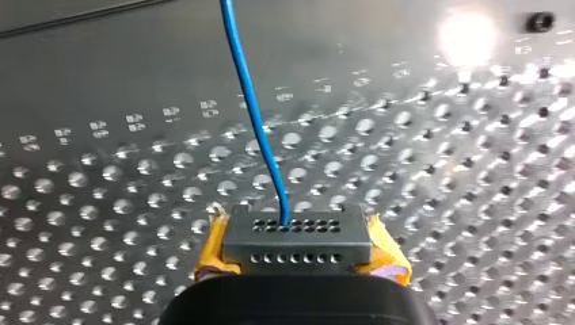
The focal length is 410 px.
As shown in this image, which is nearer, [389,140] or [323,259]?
[323,259]

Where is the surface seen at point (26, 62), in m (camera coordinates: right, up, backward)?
(-0.134, 0.057, -0.209)

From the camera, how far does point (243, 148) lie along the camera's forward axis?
0.723ft

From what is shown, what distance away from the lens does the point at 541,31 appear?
0.198 meters

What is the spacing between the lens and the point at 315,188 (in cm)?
22.8

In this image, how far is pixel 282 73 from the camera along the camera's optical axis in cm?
20.8

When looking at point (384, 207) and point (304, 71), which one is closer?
point (304, 71)

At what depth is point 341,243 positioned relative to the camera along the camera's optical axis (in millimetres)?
110

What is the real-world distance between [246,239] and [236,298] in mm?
35

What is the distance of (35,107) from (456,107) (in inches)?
8.65

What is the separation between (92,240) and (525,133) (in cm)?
24.7

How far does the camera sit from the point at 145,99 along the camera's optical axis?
213 mm

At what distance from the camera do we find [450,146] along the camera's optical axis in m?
0.219

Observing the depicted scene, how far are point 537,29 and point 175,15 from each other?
17.6 centimetres

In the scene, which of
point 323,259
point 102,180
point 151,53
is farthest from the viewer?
point 102,180

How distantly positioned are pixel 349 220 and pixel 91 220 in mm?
175

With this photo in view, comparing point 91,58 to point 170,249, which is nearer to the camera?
point 91,58

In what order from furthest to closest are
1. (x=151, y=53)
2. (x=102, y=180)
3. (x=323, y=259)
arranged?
(x=102, y=180), (x=151, y=53), (x=323, y=259)

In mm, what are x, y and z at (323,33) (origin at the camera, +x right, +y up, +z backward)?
(17, 70, -202)

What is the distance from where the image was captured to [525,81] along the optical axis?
20.8 cm

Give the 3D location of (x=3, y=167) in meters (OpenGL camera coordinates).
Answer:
(-0.158, 0.004, -0.226)

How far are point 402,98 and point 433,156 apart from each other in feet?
0.120

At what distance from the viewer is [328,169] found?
8.80 inches
